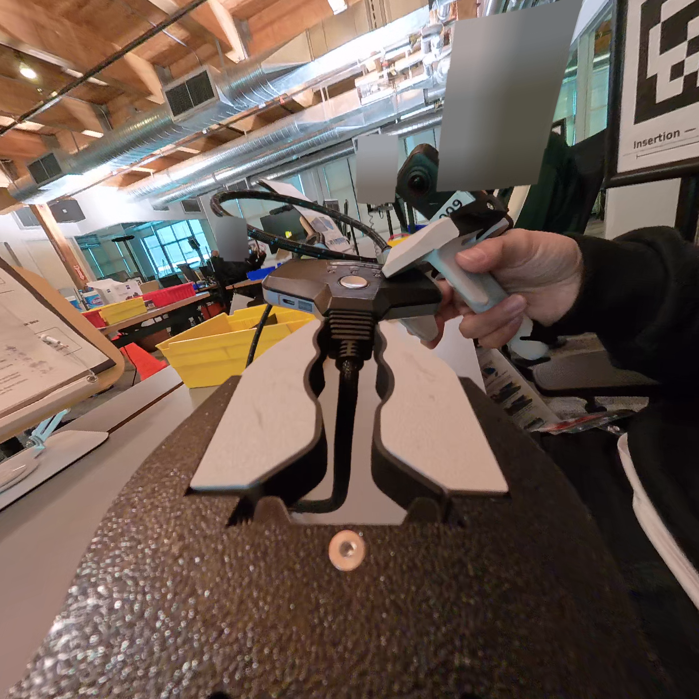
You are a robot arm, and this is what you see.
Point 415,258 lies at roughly 16.6 centimeters from the camera.
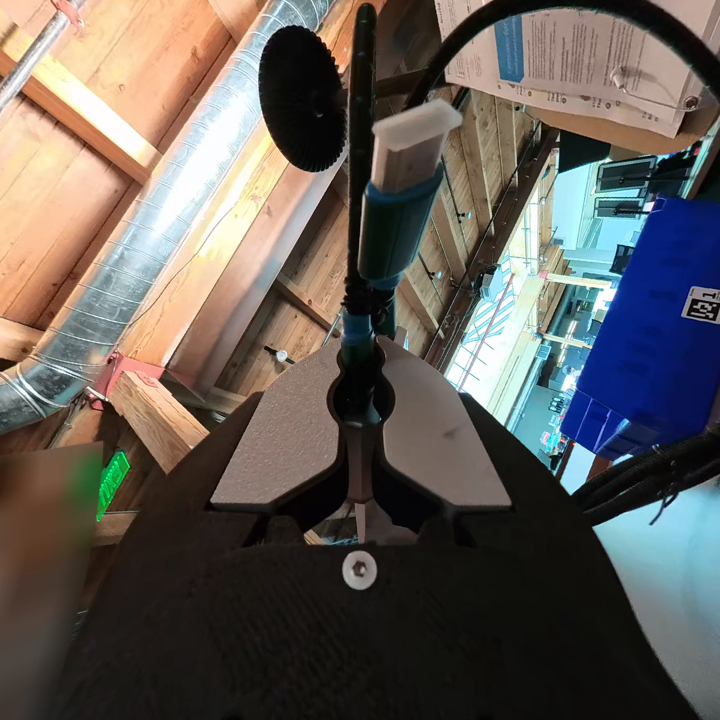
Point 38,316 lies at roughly 185.1 centimeters from the camera.
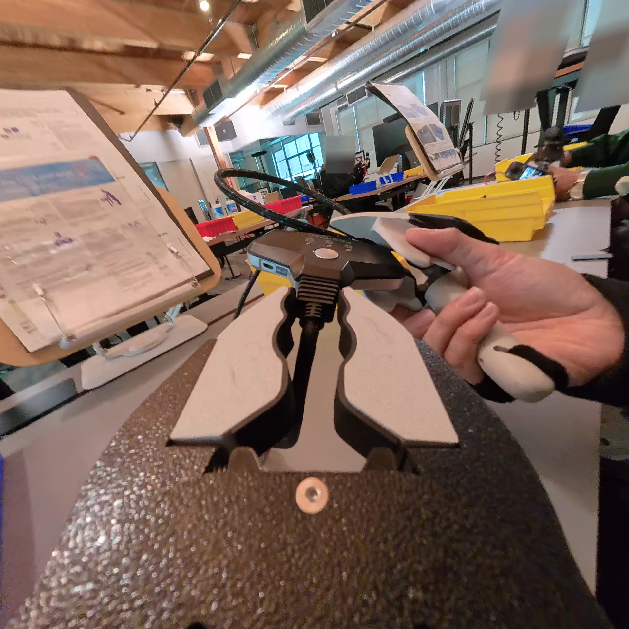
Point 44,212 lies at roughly 40.9 centimeters from the camera.
